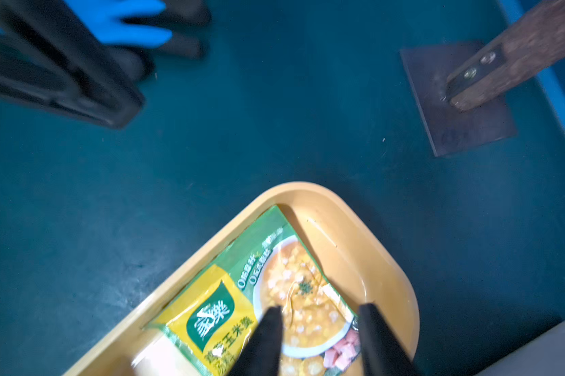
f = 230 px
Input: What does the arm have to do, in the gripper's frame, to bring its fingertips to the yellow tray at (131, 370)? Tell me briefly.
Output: Estimate: 15.2cm left, 11.7cm down and 4.4cm forward.
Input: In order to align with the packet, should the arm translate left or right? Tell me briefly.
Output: Easy: left.
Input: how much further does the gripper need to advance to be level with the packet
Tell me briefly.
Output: 8.8cm or so.
